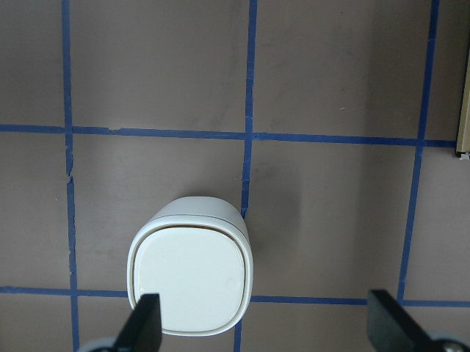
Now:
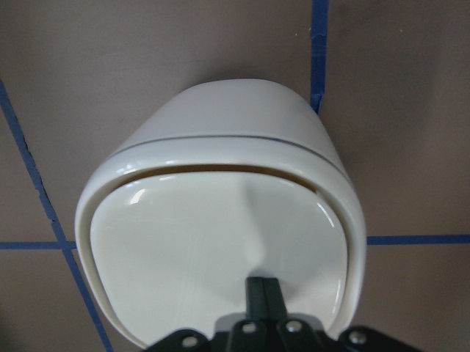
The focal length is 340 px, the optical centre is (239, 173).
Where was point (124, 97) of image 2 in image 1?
[142, 199]
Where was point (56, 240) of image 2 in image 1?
[69, 288]
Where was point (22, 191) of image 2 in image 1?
[58, 250]
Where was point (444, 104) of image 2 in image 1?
[306, 219]
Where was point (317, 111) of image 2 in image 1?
[244, 217]
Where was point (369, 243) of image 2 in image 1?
[273, 301]
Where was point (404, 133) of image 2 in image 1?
[288, 233]
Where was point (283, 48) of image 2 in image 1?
[228, 184]
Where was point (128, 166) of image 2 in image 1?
[162, 224]
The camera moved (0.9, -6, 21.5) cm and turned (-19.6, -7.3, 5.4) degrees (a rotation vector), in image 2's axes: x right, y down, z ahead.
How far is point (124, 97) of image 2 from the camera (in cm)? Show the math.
Same point in image 1: (142, 199)
Lens distortion: small
With the camera's turn undone = (142, 199) rotated by (19.6, 7.3, -5.4) degrees = (183, 89)
Parallax in x = 183 - 124 = 59 px
Pixels from centre = 183 - 239 = -56 px
Depth = (focal length * move right - pixels from centre * move ahead) / parallax = (340 * 0.9 - (-56) * 21.5) / 59 = (306 - (-1204)) / 59 = 1510 / 59 = 25.6 cm
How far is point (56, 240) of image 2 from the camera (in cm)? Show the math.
Same point in image 1: (69, 288)
Lens distortion: small
With the camera's turn undone = (69, 288) rotated by (19.6, 7.3, -5.4) degrees = (133, 177)
Parallax in x = 133 - 56 = 77 px
Pixels from centre = 133 - 239 = -106 px
Depth = (focal length * move right - pixels from centre * move ahead) / parallax = (340 * 0.9 - (-106) * 21.5) / 77 = (306 - (-2279)) / 77 = 2585 / 77 = 33.6 cm
